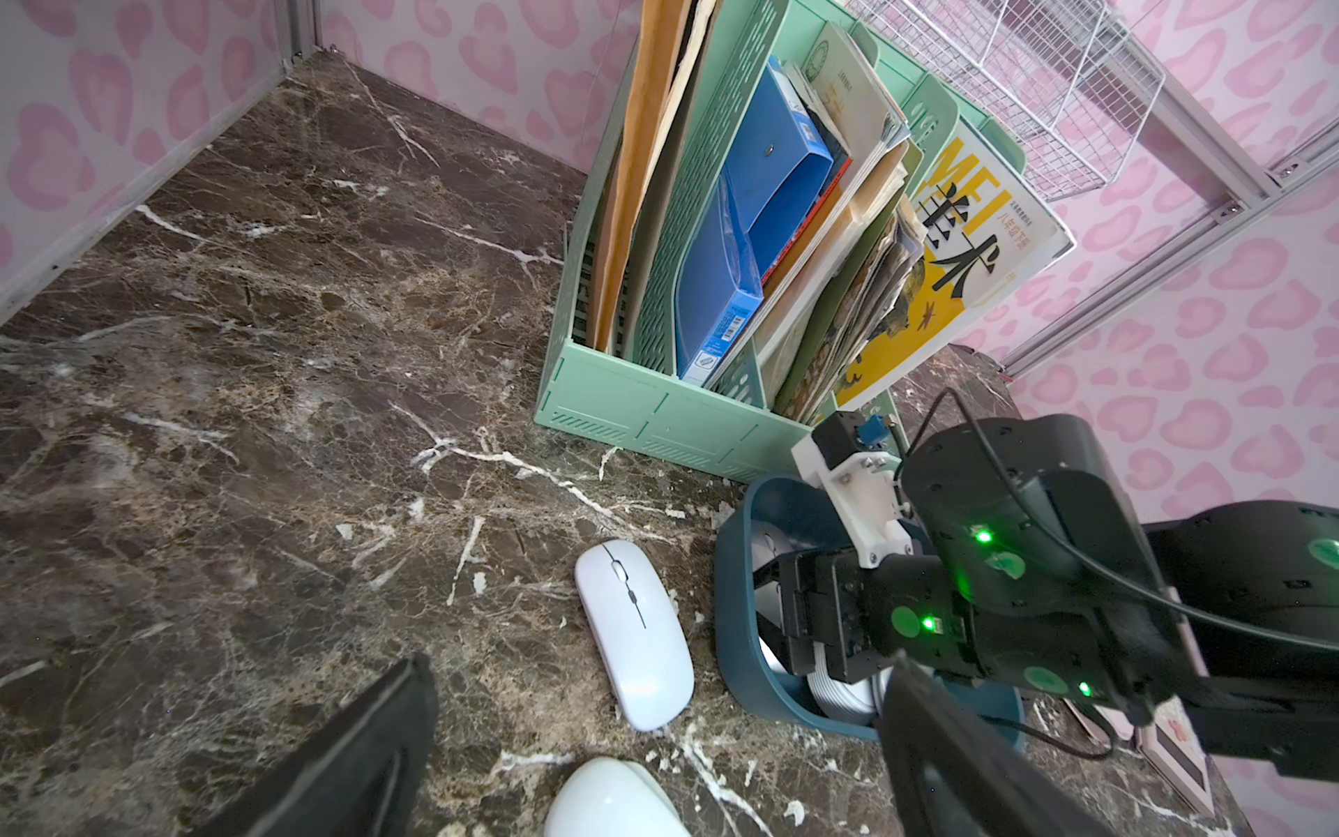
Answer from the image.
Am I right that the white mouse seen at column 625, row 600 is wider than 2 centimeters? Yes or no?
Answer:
yes
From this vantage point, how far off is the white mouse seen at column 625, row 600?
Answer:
about 30.5 centimeters
